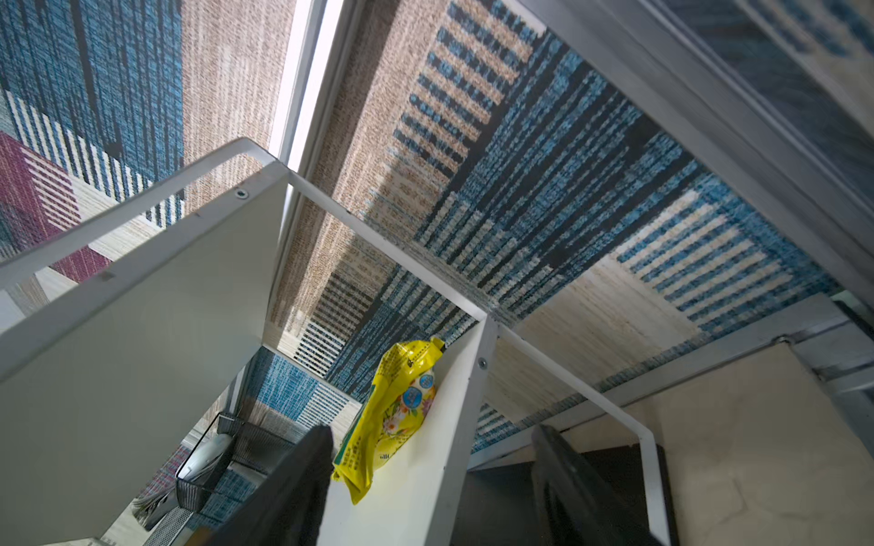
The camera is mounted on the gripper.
the green-and-yellow fertilizer bag real width = 40 millimeters.
depth of the green-and-yellow fertilizer bag = 208 millimeters.
